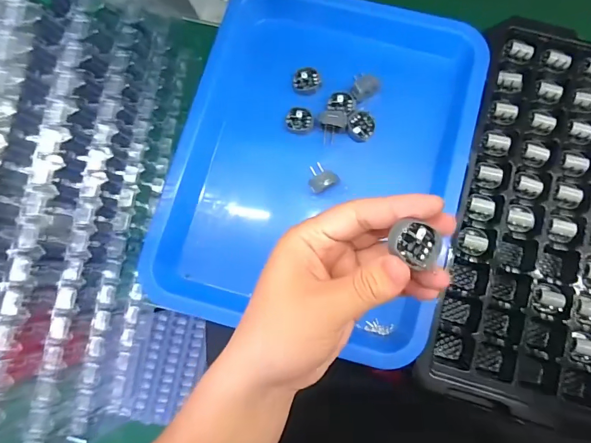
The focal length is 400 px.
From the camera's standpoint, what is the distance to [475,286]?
358 millimetres

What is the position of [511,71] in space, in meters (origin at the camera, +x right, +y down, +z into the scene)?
(0.216, -0.150, 0.365)

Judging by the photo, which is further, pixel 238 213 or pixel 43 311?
pixel 238 213

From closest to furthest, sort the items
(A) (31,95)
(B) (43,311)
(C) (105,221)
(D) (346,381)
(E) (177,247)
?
1. (A) (31,95)
2. (B) (43,311)
3. (C) (105,221)
4. (E) (177,247)
5. (D) (346,381)

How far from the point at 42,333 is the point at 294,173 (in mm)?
232

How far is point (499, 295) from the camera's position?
35.9 centimetres

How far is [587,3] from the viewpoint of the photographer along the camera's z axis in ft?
4.88

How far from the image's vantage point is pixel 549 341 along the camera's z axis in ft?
1.13

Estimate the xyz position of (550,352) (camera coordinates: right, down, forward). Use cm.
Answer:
(22.2, 11.4, 32.5)

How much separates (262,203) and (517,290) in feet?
0.85

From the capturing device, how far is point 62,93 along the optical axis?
27.3 centimetres

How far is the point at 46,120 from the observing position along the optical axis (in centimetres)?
26.5

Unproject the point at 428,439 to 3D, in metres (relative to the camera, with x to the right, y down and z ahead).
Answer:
(0.137, 0.221, 0.400)

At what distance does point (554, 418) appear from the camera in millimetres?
323

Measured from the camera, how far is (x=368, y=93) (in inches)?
14.79

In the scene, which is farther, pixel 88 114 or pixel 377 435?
pixel 377 435

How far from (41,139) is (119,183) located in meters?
0.08

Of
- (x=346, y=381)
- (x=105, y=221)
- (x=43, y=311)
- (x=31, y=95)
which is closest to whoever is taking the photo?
(x=31, y=95)

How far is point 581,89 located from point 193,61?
0.39 m

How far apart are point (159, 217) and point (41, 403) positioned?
0.16 meters

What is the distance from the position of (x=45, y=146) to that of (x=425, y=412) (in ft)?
1.34

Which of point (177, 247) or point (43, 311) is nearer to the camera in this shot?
point (43, 311)

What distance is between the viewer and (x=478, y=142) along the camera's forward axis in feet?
1.17
